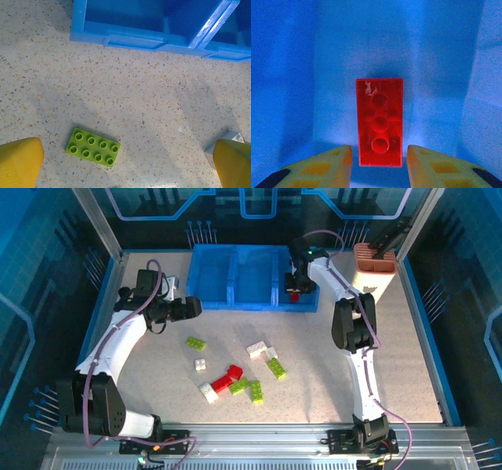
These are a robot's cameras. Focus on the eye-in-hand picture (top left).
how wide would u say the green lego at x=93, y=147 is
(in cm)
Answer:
3.1 cm
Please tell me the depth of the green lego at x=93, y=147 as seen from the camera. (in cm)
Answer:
22.5 cm
